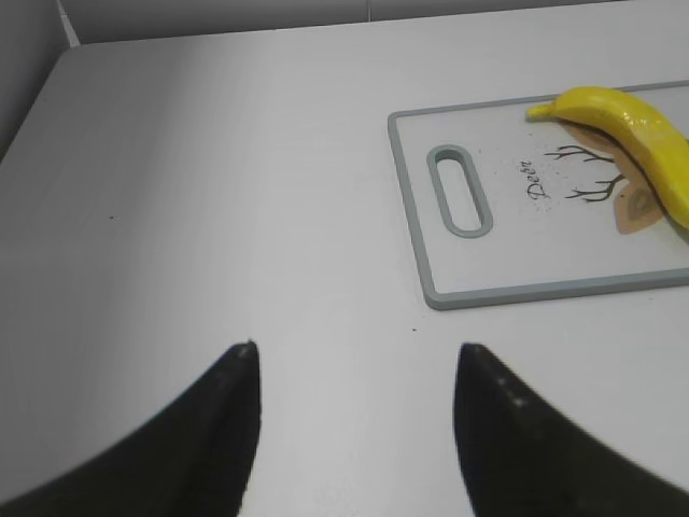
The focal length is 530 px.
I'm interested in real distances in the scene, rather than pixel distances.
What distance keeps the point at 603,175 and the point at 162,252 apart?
0.38 meters

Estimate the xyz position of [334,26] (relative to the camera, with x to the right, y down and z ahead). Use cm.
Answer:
(-1.6, -26.4, 64.7)

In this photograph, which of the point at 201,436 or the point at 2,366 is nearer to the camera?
the point at 201,436

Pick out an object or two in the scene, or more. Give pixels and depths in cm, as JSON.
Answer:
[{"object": "board", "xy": [506, 292], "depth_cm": 38.4}]

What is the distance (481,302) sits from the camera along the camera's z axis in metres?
0.38

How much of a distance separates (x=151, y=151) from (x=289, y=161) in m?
0.14

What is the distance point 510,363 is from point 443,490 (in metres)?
0.10

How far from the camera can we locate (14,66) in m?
0.58

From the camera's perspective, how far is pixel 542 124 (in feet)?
1.63

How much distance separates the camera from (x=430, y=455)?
0.32 metres

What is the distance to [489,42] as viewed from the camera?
0.60m

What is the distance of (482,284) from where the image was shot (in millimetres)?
392

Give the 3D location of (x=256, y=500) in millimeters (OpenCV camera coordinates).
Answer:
(-53, 152, 314)

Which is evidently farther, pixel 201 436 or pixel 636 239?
pixel 636 239

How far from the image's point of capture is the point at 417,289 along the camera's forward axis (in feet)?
1.31

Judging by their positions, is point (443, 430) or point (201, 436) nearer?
point (201, 436)

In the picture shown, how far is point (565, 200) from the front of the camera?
43.8 centimetres

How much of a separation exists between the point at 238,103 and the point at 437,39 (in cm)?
24.1
